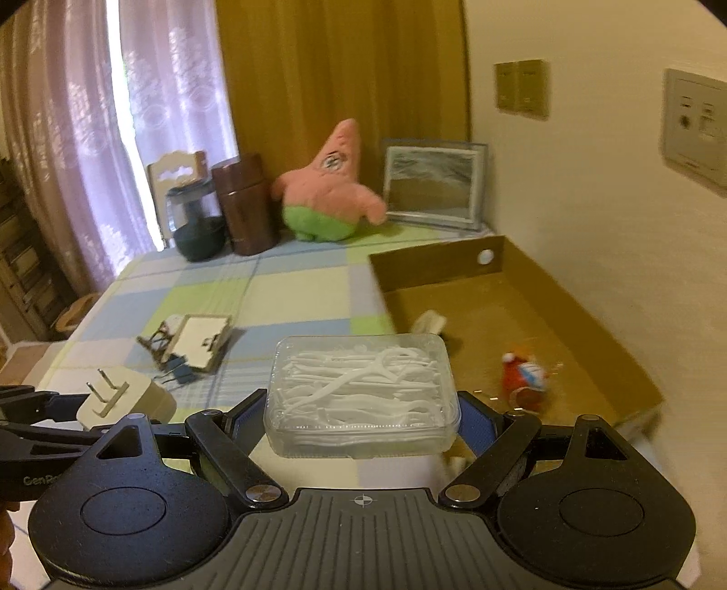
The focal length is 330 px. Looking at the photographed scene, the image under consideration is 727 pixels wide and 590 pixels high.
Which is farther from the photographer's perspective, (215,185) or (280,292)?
(215,185)

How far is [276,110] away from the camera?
58.8 cm

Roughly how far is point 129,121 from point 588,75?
1.779 meters

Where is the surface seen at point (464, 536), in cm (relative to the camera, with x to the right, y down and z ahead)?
(1.7, 3.7, 4.6)

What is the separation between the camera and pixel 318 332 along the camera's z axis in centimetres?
43.8

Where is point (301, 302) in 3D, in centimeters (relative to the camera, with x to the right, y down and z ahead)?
(-9.0, -1.8, 50.2)

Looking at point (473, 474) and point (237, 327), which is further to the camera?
point (237, 327)

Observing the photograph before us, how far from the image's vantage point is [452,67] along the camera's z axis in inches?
21.64

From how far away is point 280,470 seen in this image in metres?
0.282

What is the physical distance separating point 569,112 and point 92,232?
2133mm

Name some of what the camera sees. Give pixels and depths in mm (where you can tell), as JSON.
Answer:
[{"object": "adapter", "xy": [124, 400], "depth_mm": 170}, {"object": "small white plug", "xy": [430, 323], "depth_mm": 362}, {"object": "wire clip", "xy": [524, 379]}, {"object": "brown cardboard tray", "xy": [454, 266], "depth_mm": 484}]

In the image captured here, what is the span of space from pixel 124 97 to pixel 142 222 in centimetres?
67.8

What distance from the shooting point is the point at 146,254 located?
0.741 meters

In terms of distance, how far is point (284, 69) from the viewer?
53.8cm

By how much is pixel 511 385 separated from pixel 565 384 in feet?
0.276

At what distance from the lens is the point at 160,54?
3.321ft

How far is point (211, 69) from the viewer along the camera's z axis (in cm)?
113.8

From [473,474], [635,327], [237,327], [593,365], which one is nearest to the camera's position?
[473,474]
